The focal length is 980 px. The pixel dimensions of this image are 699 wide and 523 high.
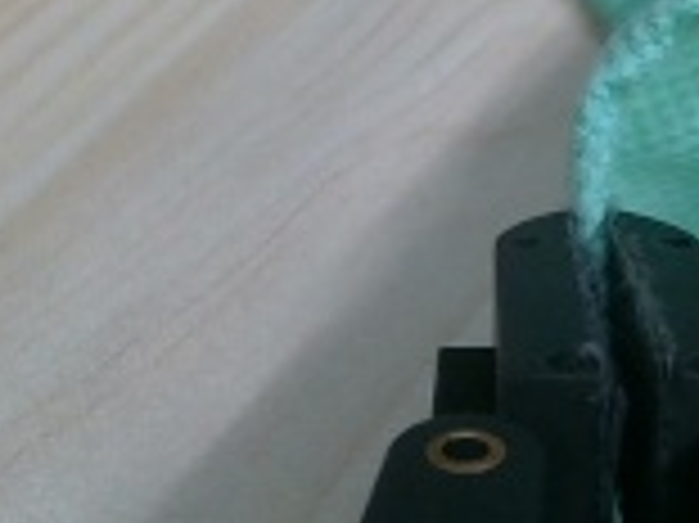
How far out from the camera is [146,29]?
0.16 meters

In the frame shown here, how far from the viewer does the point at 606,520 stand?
0.08 metres

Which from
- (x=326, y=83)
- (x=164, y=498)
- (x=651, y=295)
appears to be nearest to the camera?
(x=651, y=295)

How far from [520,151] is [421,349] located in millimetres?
36

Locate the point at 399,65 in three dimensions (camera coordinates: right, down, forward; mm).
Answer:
(8, -31, 157)

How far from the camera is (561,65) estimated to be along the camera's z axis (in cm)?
15.7

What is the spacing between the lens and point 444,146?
0.15 m

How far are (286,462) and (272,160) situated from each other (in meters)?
0.04

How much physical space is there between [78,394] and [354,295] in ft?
0.13

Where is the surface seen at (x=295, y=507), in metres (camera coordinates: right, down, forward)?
(-0.006, 0.032, 0.132)

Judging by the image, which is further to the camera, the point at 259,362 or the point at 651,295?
the point at 259,362

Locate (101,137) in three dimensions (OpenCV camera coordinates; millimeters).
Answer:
(-36, -19, 153)

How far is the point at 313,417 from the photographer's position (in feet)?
0.45

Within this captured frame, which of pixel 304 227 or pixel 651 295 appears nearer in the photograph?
pixel 651 295

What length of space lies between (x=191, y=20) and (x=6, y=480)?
7.4 centimetres

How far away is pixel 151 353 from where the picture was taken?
14.0 cm

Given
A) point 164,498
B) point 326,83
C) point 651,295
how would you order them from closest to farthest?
point 651,295 < point 164,498 < point 326,83

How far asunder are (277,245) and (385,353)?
0.02 metres

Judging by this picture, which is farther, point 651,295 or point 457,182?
point 457,182

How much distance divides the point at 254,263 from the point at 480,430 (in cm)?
7.5

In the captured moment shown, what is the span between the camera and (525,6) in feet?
0.53

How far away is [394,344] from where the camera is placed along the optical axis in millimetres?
140

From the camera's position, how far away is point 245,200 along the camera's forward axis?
0.15 meters
